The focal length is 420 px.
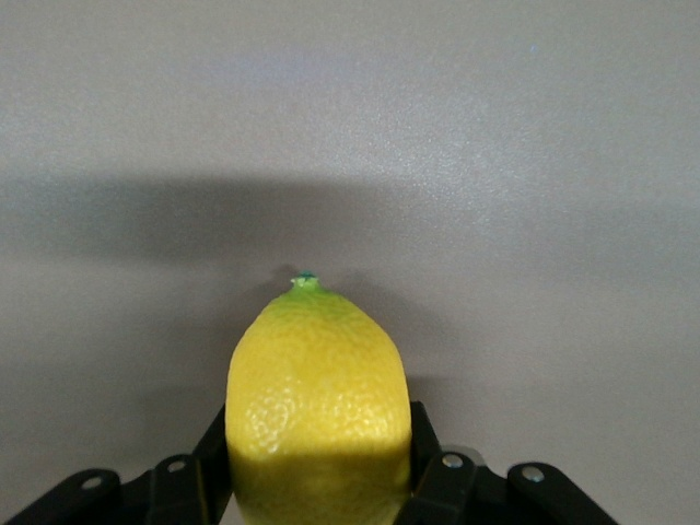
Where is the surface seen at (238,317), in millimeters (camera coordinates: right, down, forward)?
(-44, 20, 162)

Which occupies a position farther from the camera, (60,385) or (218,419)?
(60,385)

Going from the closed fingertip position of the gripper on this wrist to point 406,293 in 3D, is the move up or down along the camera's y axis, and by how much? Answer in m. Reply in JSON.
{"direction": "up", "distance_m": 0.048}

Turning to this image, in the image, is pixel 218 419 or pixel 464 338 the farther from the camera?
pixel 464 338

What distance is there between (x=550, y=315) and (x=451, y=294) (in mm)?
41

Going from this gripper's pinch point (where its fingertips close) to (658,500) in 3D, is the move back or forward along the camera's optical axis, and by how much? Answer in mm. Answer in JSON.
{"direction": "forward", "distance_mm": 19}

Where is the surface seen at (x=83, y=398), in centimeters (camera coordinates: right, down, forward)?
(-10.6, 5.3, 16.5)

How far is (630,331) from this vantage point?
0.556 ft

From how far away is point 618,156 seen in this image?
0.158 meters

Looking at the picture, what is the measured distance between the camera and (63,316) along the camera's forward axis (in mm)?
159

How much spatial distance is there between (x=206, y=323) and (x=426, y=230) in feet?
0.298

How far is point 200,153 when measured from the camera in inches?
5.98

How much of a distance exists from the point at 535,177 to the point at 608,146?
0.030 m

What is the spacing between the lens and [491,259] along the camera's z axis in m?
0.162

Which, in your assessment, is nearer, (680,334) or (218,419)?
(218,419)

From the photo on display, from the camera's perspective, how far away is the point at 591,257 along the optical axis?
0.164m

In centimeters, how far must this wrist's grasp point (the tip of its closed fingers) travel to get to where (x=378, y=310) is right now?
4.7

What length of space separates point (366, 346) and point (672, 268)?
0.130m

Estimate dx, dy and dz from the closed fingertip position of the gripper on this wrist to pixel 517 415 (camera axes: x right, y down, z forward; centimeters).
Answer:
(7.9, 0.2, 1.0)

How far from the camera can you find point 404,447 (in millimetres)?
121

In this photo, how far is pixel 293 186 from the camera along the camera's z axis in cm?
15.5

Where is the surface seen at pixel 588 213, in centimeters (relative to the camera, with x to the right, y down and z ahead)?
(9.0, -1.9, 16.1)

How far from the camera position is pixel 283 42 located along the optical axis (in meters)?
0.147

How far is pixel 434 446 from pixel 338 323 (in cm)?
4.6

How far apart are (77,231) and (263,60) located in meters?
0.092
